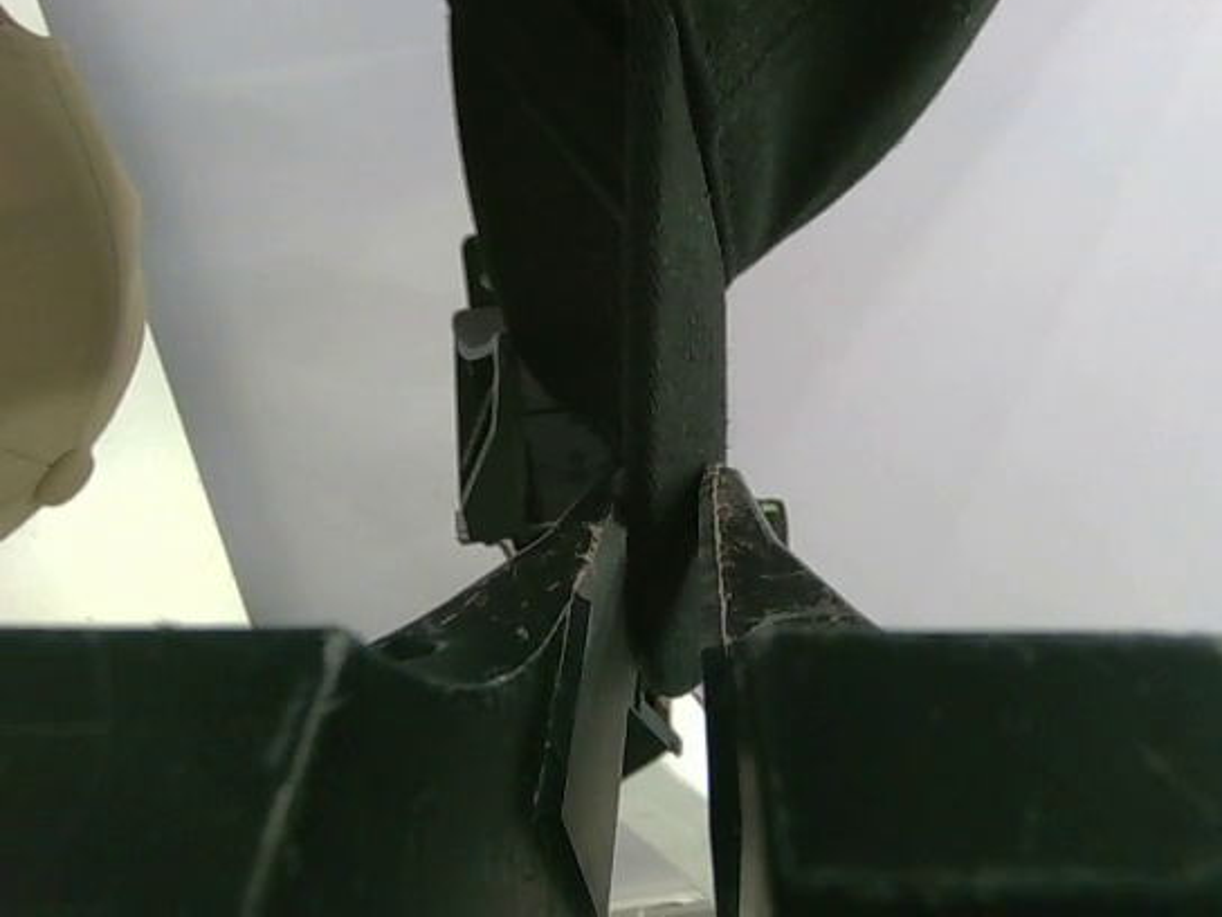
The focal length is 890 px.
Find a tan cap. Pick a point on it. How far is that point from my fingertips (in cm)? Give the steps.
Where the fingertips would meet: pixel (670, 485), depth ≈ 14.9 cm
Tan cap: pixel (73, 297), depth ≈ 21.8 cm
Forward = object depth − fingertip depth = 21.8 − 14.9 = 6.9 cm
Right of the fingertips ≈ -15.2 cm
Down from the fingertips ≈ -3.9 cm
Straight-line distance = √(forward² + right² + down²) = √(6.9² + (-15.2)² + (-3.9)²) = 17.1 cm
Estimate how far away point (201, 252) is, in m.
0.665
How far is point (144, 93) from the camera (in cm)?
63.3
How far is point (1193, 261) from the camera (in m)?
0.707
